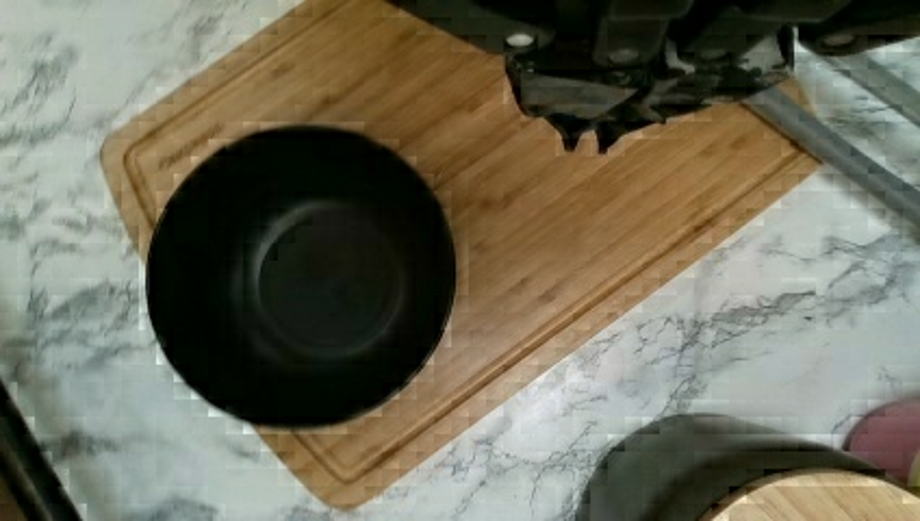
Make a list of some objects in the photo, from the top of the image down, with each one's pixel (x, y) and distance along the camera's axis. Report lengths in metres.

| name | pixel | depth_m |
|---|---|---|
| gray metal bar | [771, 105] | 0.426 |
| wooden cutting board | [554, 246] | 0.432 |
| black bowl | [300, 276] | 0.430 |
| pink round object | [888, 437] | 0.383 |

